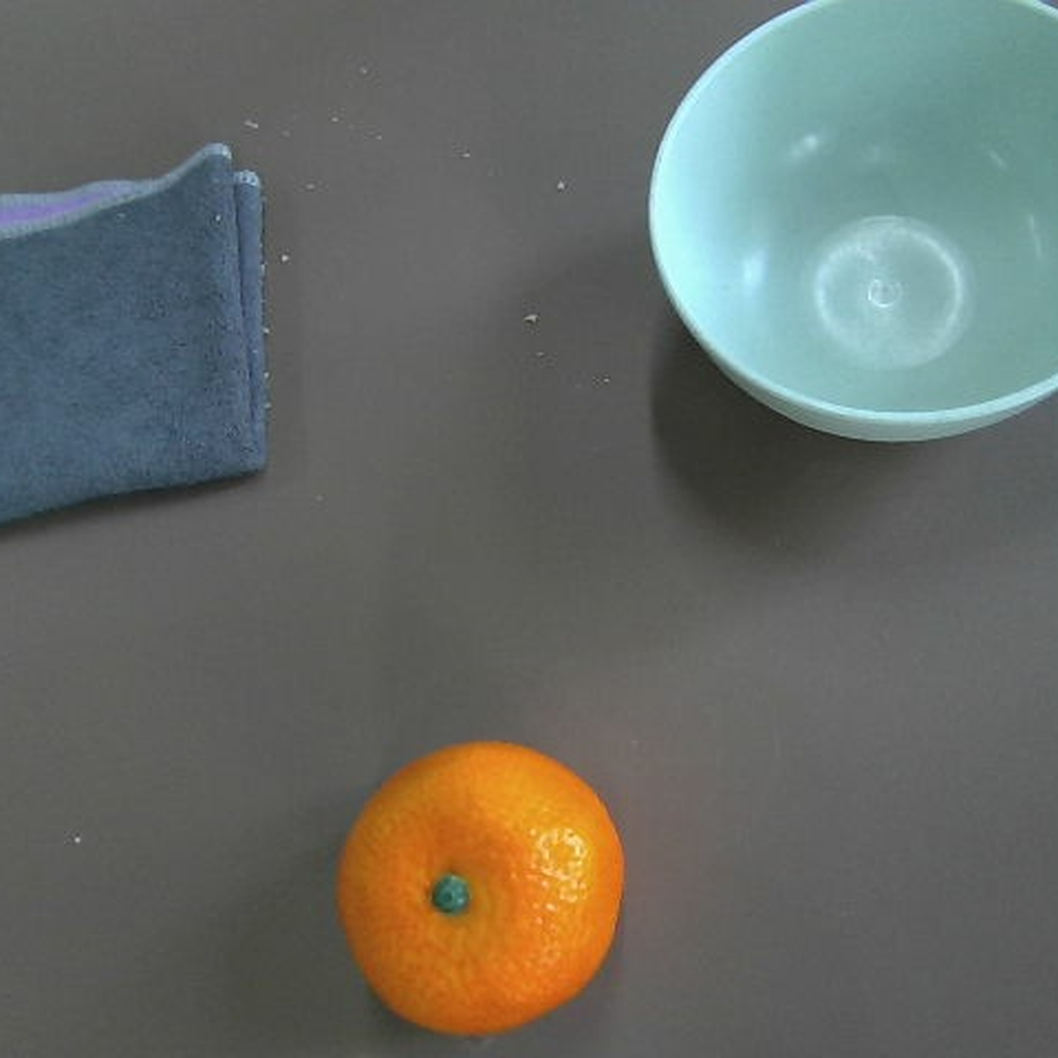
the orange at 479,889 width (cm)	7.1
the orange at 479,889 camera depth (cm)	23.8
